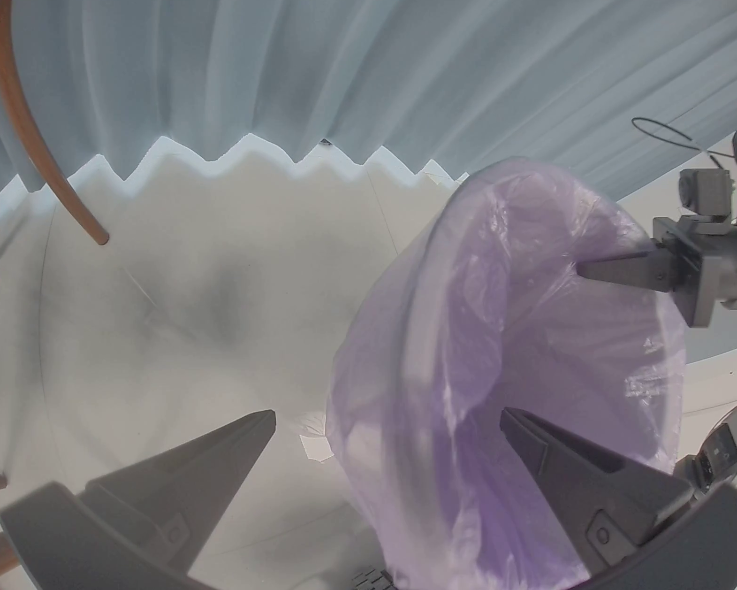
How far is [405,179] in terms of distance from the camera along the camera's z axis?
0.721 meters

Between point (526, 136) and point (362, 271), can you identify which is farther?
point (526, 136)

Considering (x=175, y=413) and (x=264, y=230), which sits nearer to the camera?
(x=175, y=413)

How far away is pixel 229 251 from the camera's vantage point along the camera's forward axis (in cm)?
42.8

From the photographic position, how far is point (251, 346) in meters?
0.399

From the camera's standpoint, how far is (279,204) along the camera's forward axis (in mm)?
504

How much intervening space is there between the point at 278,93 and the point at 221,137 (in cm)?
15.0

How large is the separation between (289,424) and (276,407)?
0.038 m

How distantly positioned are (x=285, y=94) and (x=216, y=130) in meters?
0.152

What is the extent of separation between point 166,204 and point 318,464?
57.4cm

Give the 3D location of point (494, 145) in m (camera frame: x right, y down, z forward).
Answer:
(0.400, -0.484, 0.646)

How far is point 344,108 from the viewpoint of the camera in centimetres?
47.9

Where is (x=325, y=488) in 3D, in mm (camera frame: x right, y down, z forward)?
(-82, 350, 367)

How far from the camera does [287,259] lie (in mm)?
478

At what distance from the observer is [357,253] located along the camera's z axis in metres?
0.564

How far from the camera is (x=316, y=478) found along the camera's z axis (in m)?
0.369

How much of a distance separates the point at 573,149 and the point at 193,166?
1.311 metres

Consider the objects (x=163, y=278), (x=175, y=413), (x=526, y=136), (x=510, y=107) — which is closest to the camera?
(x=175, y=413)

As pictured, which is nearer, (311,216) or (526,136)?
(311,216)

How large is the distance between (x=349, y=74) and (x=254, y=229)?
0.370 m

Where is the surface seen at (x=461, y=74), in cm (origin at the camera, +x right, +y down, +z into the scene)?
(21.0, -51.7, 42.1)

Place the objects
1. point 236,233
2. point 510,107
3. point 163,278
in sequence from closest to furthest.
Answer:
1. point 163,278
2. point 236,233
3. point 510,107

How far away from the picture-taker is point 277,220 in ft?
1.610
